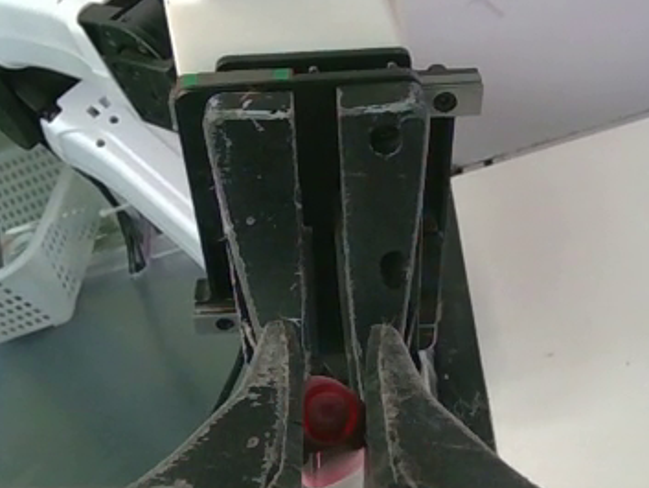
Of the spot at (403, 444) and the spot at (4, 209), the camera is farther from the spot at (4, 209).
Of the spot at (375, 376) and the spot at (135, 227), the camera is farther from the spot at (135, 227).
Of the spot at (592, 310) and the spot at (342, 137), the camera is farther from the spot at (592, 310).
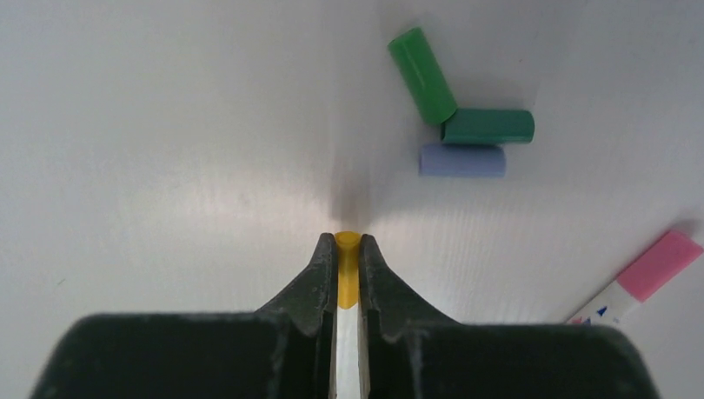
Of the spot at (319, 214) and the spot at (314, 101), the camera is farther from the spot at (319, 214).
